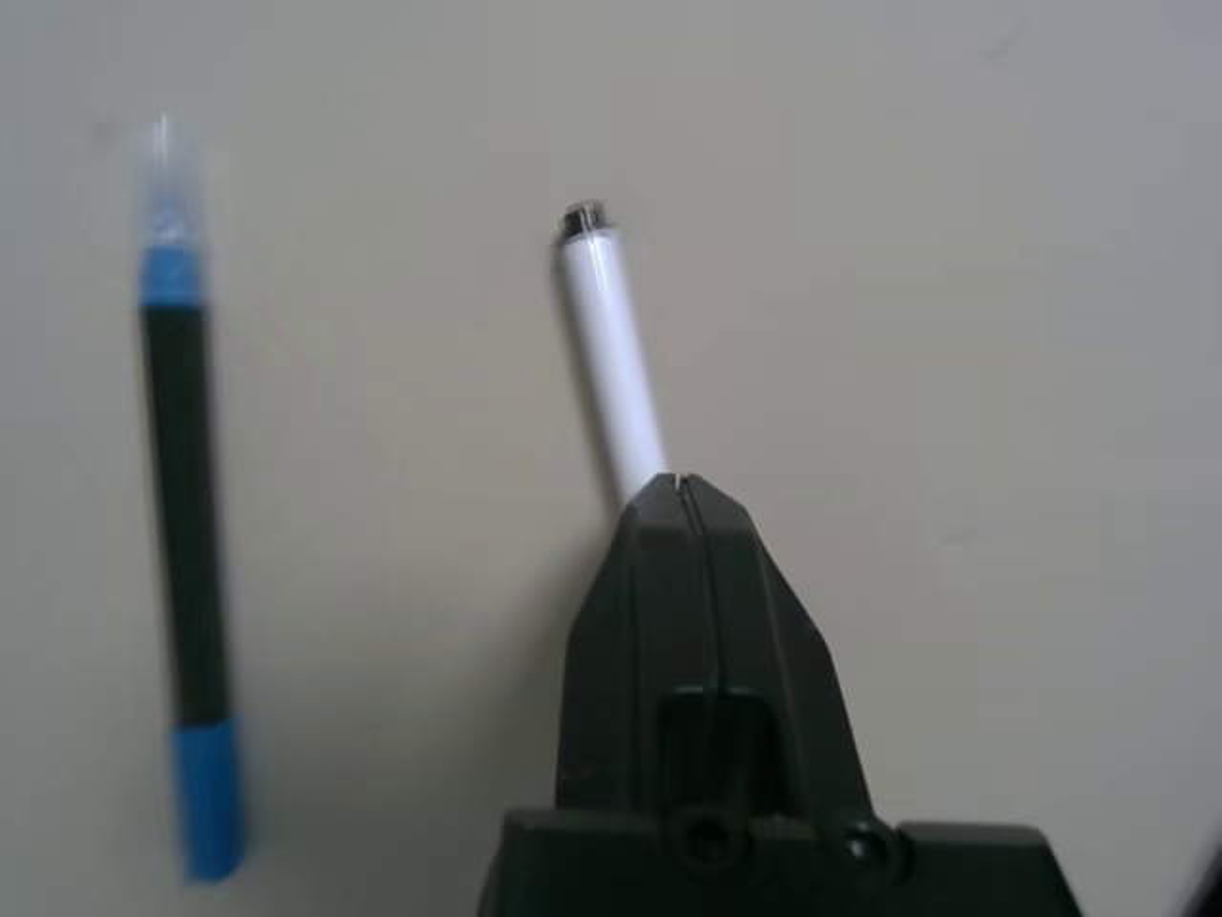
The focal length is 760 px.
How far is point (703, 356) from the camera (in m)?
0.148
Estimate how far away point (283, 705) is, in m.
0.170
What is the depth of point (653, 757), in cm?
7.6
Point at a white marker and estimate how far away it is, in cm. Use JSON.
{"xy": [621, 344], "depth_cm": 14.4}
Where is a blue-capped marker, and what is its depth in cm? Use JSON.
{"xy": [184, 497], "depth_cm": 16.7}
